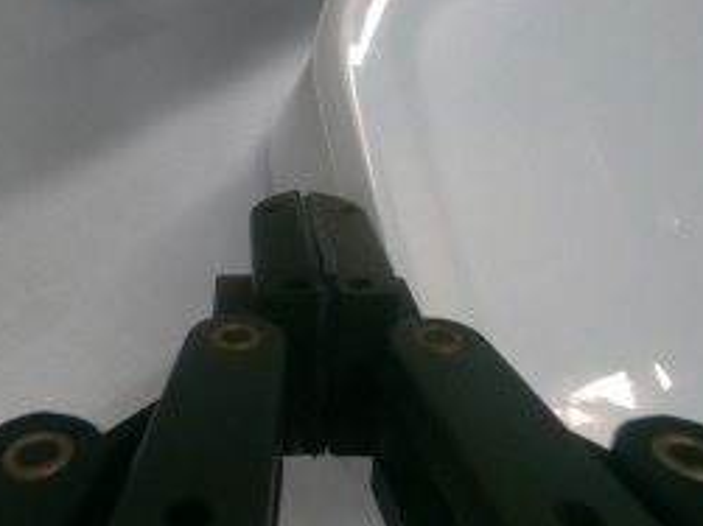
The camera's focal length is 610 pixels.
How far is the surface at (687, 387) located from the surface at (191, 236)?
141 mm
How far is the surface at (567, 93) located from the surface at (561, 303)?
63 mm
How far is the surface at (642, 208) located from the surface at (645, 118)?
29 mm
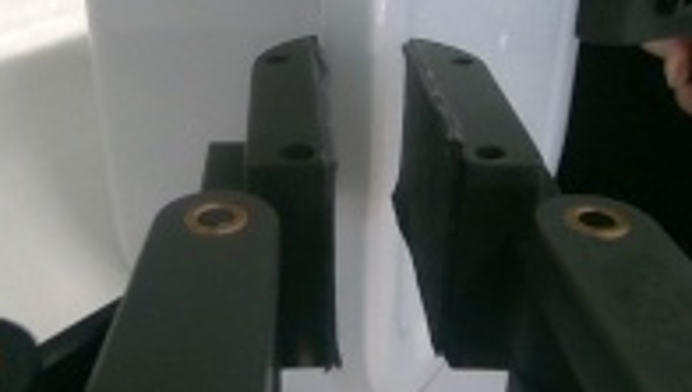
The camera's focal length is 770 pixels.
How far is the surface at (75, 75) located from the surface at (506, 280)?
378 mm
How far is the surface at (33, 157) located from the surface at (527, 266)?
348 mm
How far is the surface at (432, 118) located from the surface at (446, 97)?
4 mm
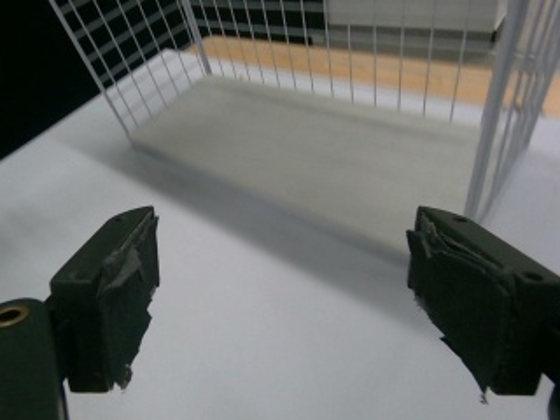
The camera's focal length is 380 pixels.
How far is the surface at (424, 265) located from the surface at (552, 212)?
263 mm
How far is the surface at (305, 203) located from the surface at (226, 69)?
308 mm
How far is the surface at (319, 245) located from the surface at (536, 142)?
212 mm
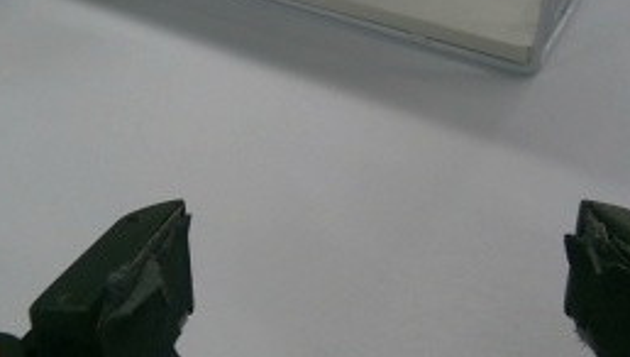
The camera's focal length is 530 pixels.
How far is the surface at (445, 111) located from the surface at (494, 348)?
111 mm
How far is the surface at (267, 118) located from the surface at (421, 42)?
87 mm
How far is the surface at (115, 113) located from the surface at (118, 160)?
33 mm
